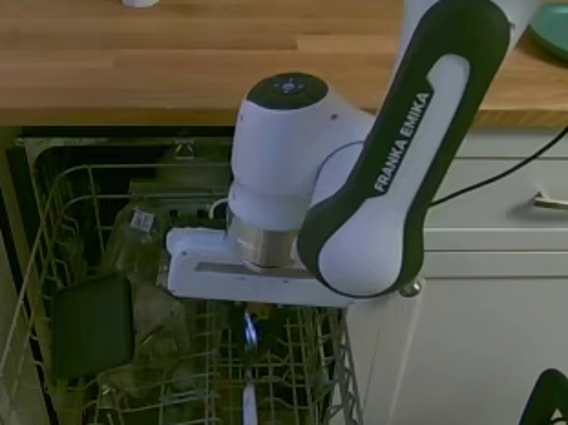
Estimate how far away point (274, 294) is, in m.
0.755
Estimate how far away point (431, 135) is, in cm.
51.3
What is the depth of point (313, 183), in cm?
65.3
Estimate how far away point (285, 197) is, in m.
0.649
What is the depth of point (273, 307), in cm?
77.6
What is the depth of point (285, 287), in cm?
74.8
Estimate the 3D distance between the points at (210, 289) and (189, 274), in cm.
3.0
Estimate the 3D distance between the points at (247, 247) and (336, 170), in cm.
13.0
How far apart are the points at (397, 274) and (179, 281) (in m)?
0.263
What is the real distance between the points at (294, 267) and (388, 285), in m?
0.168
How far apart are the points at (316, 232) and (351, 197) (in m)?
0.043
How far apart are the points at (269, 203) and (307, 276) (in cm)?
12.2
